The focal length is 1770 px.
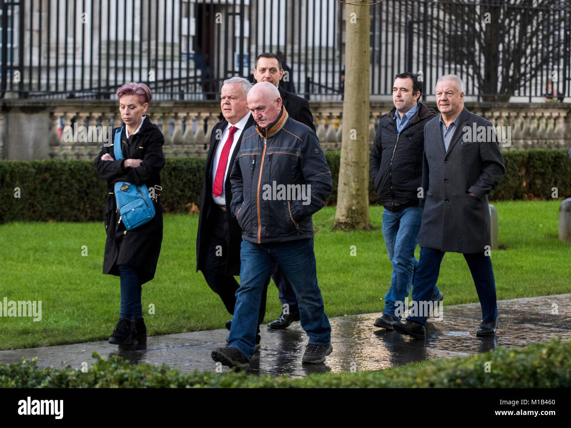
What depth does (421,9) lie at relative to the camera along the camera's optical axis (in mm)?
48966

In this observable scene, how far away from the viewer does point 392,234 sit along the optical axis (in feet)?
49.4

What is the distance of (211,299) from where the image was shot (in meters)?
16.9

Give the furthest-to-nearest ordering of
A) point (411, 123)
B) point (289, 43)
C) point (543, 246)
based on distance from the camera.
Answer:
1. point (289, 43)
2. point (543, 246)
3. point (411, 123)

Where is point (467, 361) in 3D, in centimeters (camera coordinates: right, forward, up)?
(91, 886, -74)

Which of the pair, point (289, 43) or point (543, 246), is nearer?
point (543, 246)

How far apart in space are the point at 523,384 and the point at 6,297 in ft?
29.0

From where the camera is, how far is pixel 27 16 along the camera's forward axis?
2059 inches

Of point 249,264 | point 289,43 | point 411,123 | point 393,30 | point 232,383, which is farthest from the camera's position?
point 289,43

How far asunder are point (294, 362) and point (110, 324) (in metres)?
2.82

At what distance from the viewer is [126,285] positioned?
44.5ft

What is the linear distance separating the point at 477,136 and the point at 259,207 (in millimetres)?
2557

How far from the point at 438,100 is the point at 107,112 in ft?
49.8

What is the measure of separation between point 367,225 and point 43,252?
17.5 feet

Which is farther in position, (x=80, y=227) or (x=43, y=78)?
(x=43, y=78)

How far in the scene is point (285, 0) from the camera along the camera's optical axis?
105 feet

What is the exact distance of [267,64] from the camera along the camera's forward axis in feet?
45.2

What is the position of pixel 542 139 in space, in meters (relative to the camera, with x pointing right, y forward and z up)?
(5.16, 35.56, 1.49)

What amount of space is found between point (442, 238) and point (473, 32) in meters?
29.5

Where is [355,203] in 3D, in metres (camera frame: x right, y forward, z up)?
(0.96, 24.23, 0.14)

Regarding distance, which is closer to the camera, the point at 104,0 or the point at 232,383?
the point at 232,383

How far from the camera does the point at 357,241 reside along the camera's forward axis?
23.2 metres

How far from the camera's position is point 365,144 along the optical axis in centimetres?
2420
